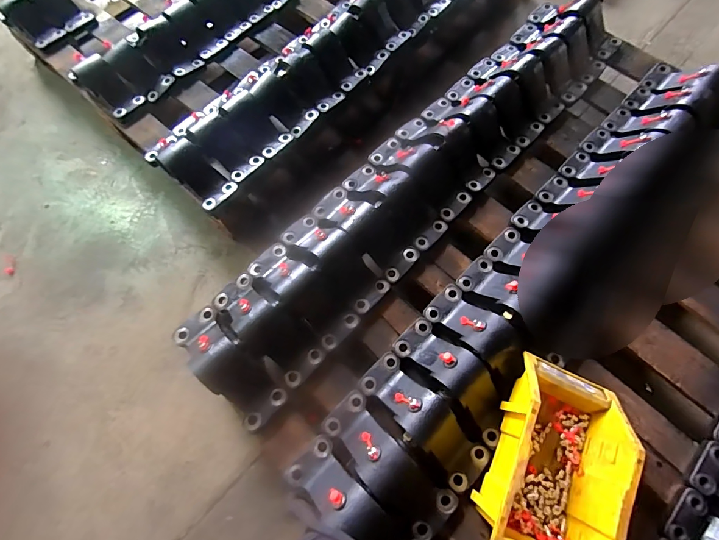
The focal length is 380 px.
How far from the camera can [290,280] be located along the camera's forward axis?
2.084 feet

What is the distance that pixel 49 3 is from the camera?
1031 mm

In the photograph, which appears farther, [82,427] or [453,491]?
[82,427]

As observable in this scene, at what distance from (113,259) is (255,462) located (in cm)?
57.0

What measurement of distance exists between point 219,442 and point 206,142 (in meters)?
0.601

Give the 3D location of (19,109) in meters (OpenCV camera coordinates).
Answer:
(-0.994, -0.472, 1.108)

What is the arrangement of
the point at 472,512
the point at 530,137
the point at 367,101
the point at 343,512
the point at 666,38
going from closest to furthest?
the point at 343,512
the point at 472,512
the point at 530,137
the point at 367,101
the point at 666,38

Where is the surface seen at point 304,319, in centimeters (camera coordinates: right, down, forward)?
(-9.4, 8.5, 66.7)

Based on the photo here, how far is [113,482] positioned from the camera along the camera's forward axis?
70.8 centimetres

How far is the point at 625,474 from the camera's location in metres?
0.491

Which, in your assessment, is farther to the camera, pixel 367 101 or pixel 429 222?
pixel 367 101

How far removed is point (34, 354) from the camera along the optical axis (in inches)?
34.56

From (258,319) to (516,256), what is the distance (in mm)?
467

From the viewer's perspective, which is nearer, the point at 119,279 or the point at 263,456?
the point at 263,456

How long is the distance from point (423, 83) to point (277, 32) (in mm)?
418

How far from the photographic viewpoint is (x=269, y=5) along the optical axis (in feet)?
3.291

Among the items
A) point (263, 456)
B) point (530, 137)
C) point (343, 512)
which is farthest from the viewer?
point (530, 137)

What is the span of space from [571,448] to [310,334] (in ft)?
1.468

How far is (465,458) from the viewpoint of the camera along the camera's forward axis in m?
0.584

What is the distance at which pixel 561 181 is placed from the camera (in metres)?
0.757

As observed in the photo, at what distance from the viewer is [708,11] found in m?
1.089

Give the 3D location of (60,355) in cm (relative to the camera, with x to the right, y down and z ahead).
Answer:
(-65.9, 18.6, 85.9)

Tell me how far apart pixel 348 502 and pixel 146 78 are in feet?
3.457
